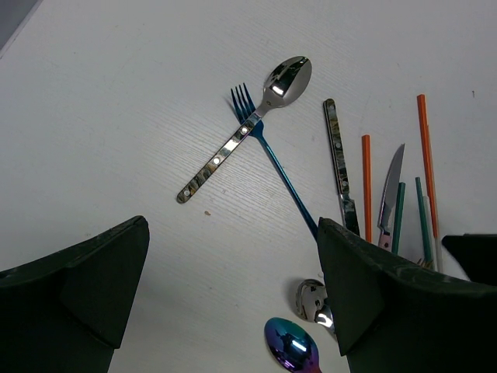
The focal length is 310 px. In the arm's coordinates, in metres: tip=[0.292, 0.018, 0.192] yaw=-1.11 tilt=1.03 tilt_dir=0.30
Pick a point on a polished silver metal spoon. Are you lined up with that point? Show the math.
Polished silver metal spoon: pixel (311, 295)
Spot straight below the gripper: (193, 225)
Error right in the picture ≈ 0.124 m
Error up in the picture ≈ -0.074 m
Picture right, in the arm's axes = (cos(yaw), sin(yaw)) = (cos(-1.11), sin(-1.11)) = (0.445, -0.896)
Picture up, in the arm's axes = (-sin(yaw), cos(yaw)) = (0.896, 0.445)
Move = error right × picture right + error up × picture up = 0.124 × (0.445, -0.896) + (-0.074) × (0.896, 0.445) = (-0.011, -0.144) m
New position = tip + move = (0.292, 0.018) + (-0.011, -0.144) = (0.281, -0.126) m
Length of the move = √((-0.011)² + (-0.144)²) = 0.144 m
Lined up (within 0.02 m)? 0.144 ≥ 0.02, so no
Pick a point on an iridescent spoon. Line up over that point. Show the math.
Iridescent spoon: pixel (292, 346)
Spot straight below the gripper: (193, 225)
Error right in the picture ≈ 0.108 m
Error up in the picture ≈ -0.129 m
Picture right, in the arm's axes = (cos(yaw), sin(yaw)) = (cos(-1.11), sin(-1.11)) = (0.445, -0.896)
Picture up, in the arm's axes = (-sin(yaw), cos(yaw)) = (0.896, 0.445)
Move = error right × picture right + error up × picture up = 0.108 × (0.445, -0.896) + (-0.129) × (0.896, 0.445) = (-0.068, -0.154) m
New position = tip + move = (0.292, 0.018) + (-0.068, -0.154) = (0.224, -0.136) m
Length of the move = √((-0.068)² + (-0.154)²) = 0.168 m
Lined up already (within 0.02 m)? 0.168 ≥ 0.02, so no
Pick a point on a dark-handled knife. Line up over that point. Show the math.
Dark-handled knife: pixel (347, 205)
Spot straight below the gripper: (193, 225)
Error right in the picture ≈ 0.182 m
Error up in the picture ≈ 0.024 m
Picture right, in the arm's axes = (cos(yaw), sin(yaw)) = (cos(-1.11), sin(-1.11)) = (0.445, -0.896)
Picture up, in the arm's axes = (-sin(yaw), cos(yaw)) = (0.896, 0.445)
Move = error right × picture right + error up × picture up = 0.182 × (0.445, -0.896) + 0.024 × (0.896, 0.445) = (0.102, -0.152) m
New position = tip + move = (0.292, 0.018) + (0.102, -0.152) = (0.394, -0.134) m
Length of the move = √(0.102² + (-0.152)²) = 0.183 m
Lined up already (within 0.02 m)? 0.183 ≥ 0.02, so no
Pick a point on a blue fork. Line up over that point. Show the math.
Blue fork: pixel (247, 106)
Spot straight below the gripper: (193, 225)
Error right in the picture ≈ 0.056 m
Error up in the picture ≈ 0.133 m
Picture right, in the arm's axes = (cos(yaw), sin(yaw)) = (cos(-1.11), sin(-1.11)) = (0.445, -0.896)
Picture up, in the arm's axes = (-sin(yaw), cos(yaw)) = (0.896, 0.445)
Move = error right × picture right + error up × picture up = 0.056 × (0.445, -0.896) + 0.133 × (0.896, 0.445) = (0.144, 0.009) m
New position = tip + move = (0.292, 0.018) + (0.144, 0.009) = (0.436, 0.027) m
Length of the move = √(0.144² + 0.009²) = 0.144 m
Lined up already (within 0.02 m)? 0.144 ≥ 0.02, so no
